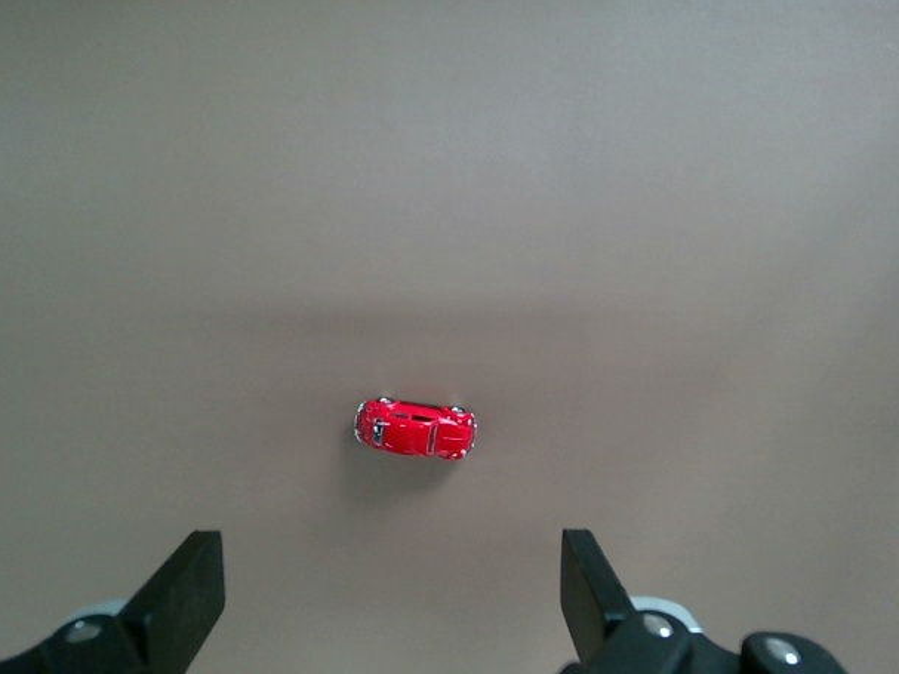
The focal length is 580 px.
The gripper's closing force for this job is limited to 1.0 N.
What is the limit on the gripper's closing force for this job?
1.0 N
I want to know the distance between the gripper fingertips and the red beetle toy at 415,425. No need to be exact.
The gap from the gripper tips to the red beetle toy at 415,425 is around 35 cm.
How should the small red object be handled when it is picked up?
It should be gripped gently across its narrower sides, as its wheels may allow it to roll.
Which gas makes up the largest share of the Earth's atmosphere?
Nitrogen
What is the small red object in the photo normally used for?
It is a miniature car, normally used for play or for display as a collectible.
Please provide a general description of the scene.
A small red toy car rests on a plain, greyish-beige surface that is otherwise empty. Two black gripper fingers with metal fasteners are visible at the lower edge of the photo, one on each side.
